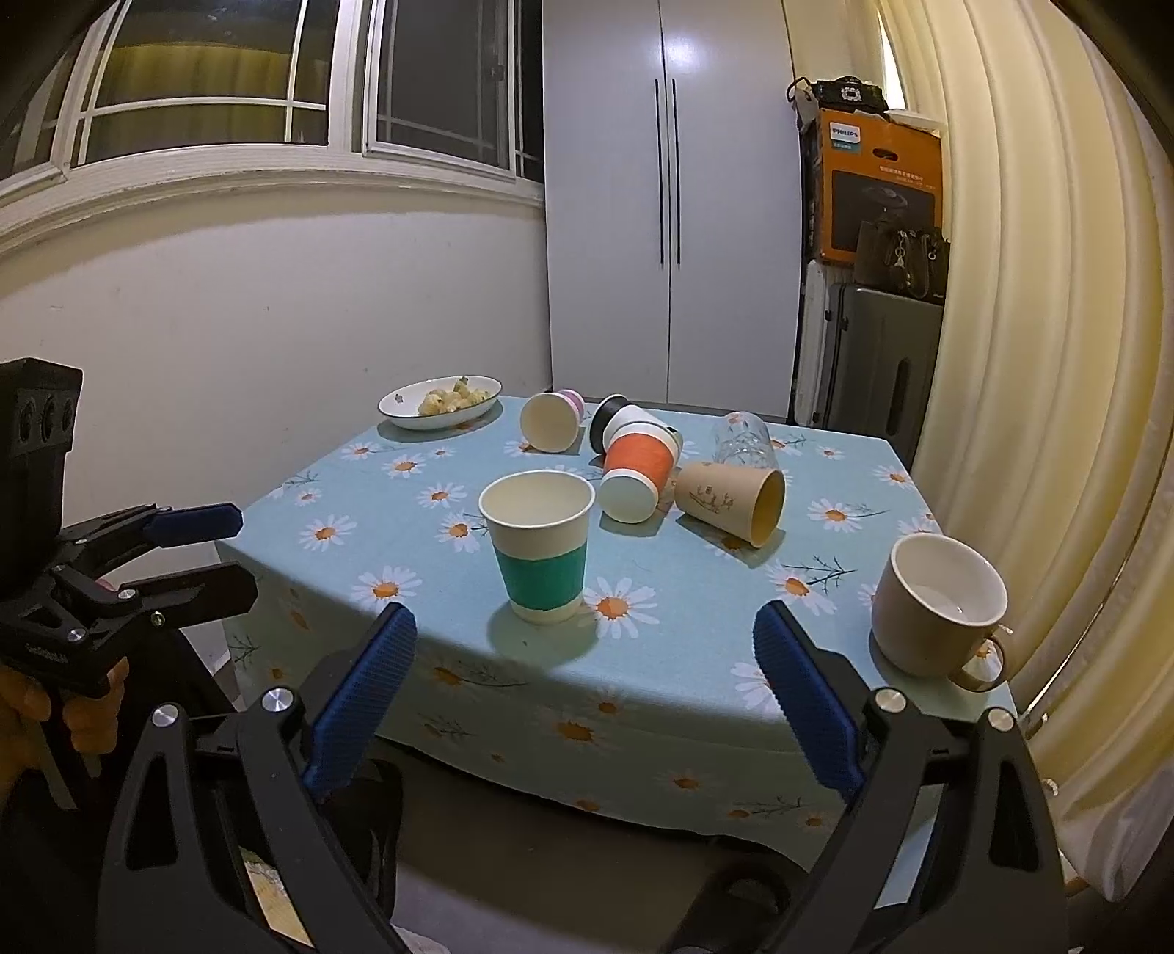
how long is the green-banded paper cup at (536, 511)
Looks like 10.5 centimeters.

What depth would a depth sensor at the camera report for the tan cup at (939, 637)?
It's roughly 19.9 centimeters from the lens.

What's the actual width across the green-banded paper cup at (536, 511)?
I'd say 6.0 centimeters.

